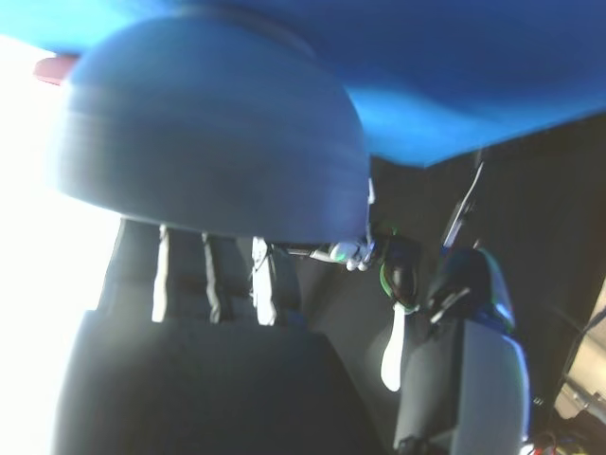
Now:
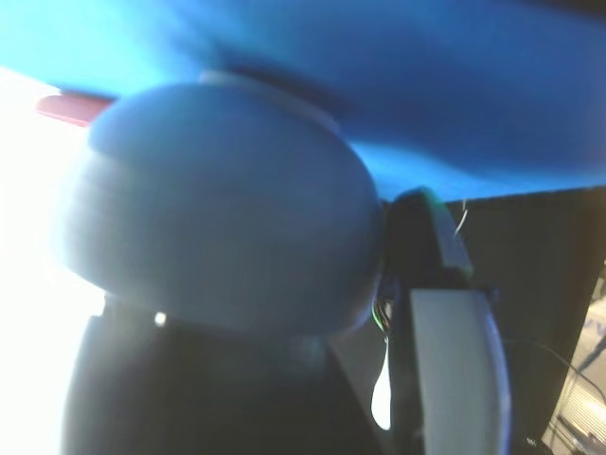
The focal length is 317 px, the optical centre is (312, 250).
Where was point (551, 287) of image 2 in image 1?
[568, 249]
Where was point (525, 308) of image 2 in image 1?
[539, 270]
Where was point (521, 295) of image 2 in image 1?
[535, 257]
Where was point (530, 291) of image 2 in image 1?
[545, 253]
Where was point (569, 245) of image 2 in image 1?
[590, 204]
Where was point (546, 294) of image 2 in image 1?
[563, 256]
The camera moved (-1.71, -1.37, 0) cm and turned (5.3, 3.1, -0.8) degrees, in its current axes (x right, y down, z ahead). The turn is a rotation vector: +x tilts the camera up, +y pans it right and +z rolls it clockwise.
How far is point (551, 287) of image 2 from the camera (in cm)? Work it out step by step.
In image 1: (568, 249)
Lens distortion: too large to triangulate
Depth by eye ≈ 65.0 cm
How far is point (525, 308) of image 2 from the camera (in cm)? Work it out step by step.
In image 1: (539, 270)
Lens distortion: small
With the camera's turn undone = (539, 270) rotated by (-5.3, -3.1, 0.8) degrees = (516, 301)
Parallax in x = 516 - 525 = -9 px, too small to triangulate
Depth by eye ≈ 64.6 cm
